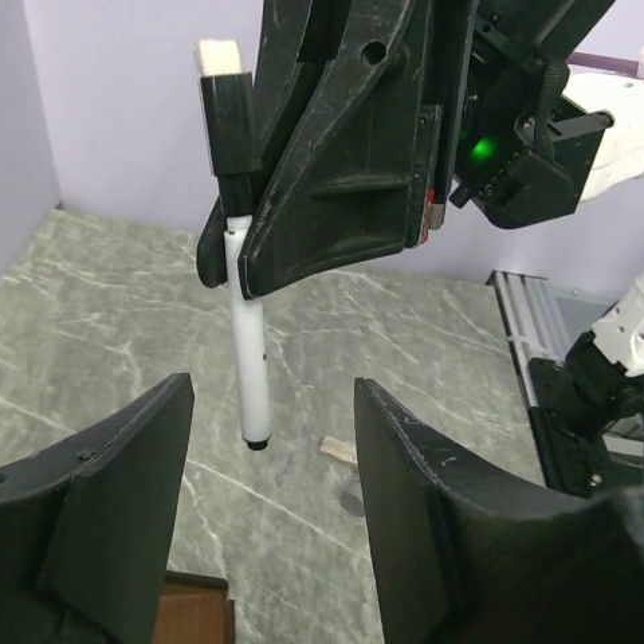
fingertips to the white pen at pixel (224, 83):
8 cm.
